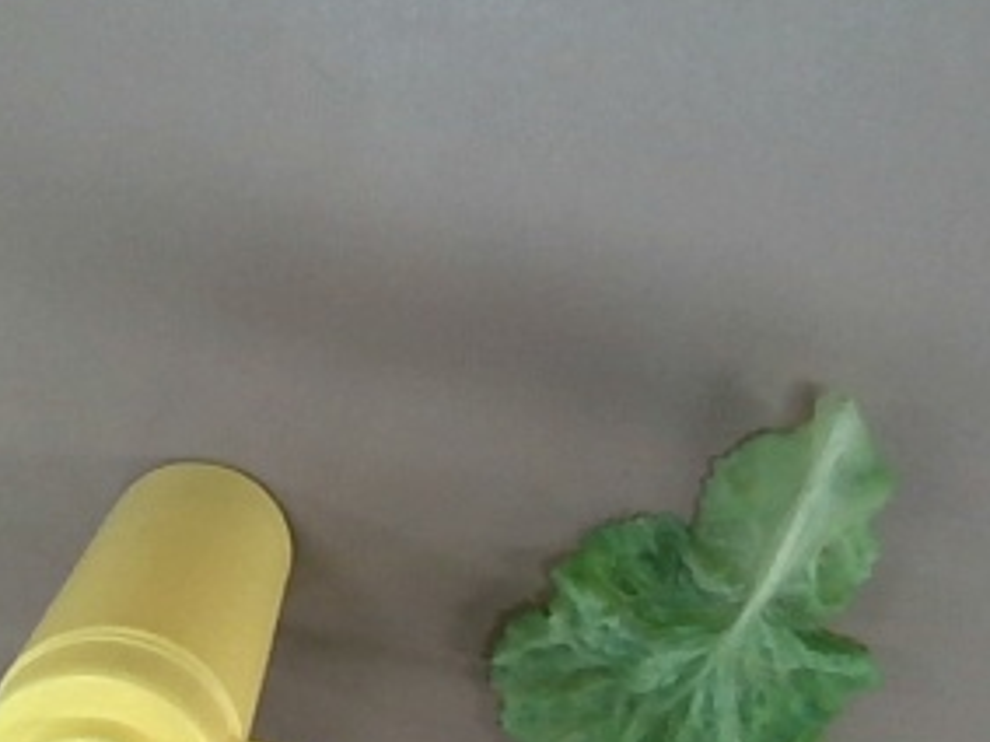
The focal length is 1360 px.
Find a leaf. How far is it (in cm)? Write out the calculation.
Position in the image: (680, 666)
Opposite edges: (624, 518), (827, 721)
Span in the image = sqrt((827 - 624)^2 + (721 - 518)^2) = 287 px
Physical span: about 10.5 cm
Distance = focal length * physical span / span in the image = 1360 * 10.5 / 287 = 49.8 cm
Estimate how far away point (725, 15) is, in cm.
40.7
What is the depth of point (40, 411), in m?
0.463
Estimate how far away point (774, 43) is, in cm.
40.9
